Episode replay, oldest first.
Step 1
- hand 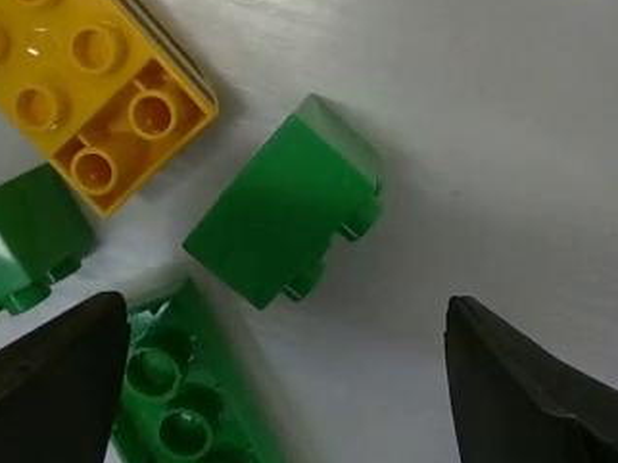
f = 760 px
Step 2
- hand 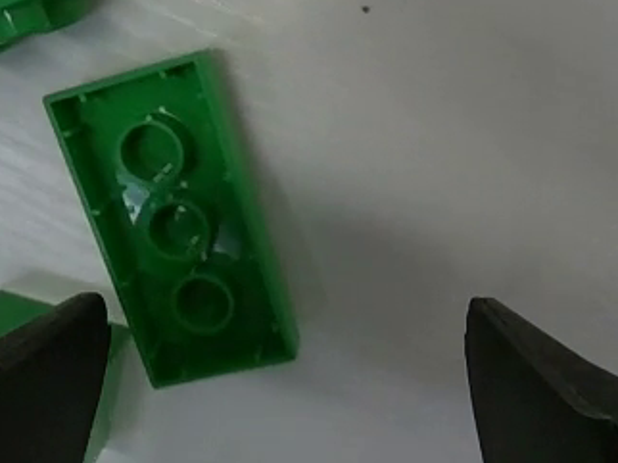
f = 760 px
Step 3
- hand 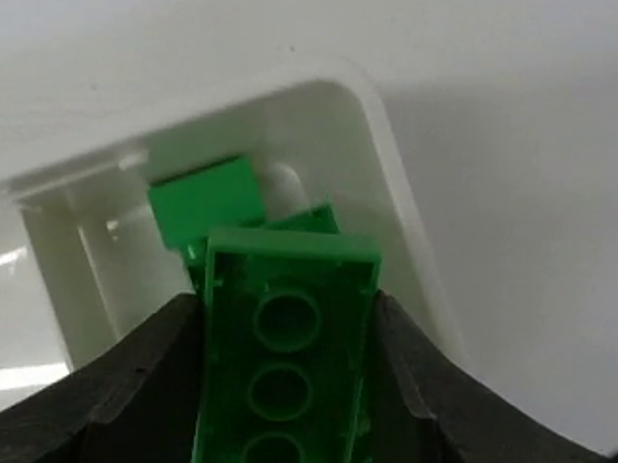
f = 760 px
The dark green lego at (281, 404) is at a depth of 6 inches.
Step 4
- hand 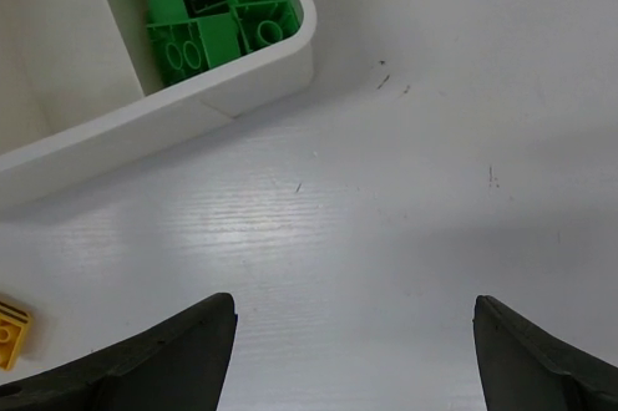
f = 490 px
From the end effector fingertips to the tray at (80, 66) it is 10 inches.
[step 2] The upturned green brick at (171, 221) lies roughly 1 inch from the fingertips.
